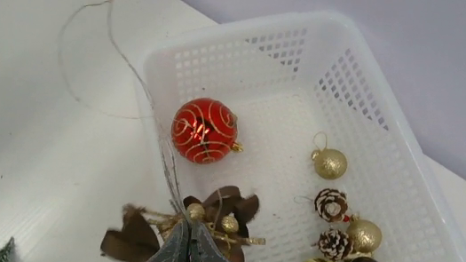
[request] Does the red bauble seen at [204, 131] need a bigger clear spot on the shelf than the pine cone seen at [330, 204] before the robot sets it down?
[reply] yes
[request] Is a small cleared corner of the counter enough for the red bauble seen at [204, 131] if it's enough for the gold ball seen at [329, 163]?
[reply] no
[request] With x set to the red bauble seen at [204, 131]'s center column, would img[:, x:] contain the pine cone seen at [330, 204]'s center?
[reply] yes
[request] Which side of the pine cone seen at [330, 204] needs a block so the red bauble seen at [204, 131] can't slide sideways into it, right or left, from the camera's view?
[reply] left
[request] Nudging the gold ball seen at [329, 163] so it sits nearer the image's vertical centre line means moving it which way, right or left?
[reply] left
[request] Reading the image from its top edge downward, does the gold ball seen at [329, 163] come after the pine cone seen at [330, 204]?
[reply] no
